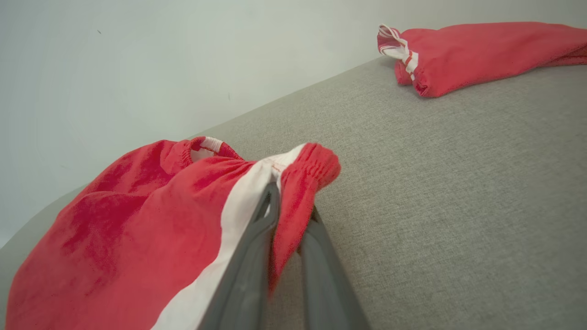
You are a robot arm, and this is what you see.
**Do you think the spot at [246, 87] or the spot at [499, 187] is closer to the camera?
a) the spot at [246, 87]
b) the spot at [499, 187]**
b

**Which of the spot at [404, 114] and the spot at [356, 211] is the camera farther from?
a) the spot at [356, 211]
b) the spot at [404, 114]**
b

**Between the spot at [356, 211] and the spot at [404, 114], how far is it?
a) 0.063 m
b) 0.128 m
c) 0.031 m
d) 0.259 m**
b

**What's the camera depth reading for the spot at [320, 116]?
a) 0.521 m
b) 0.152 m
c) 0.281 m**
c

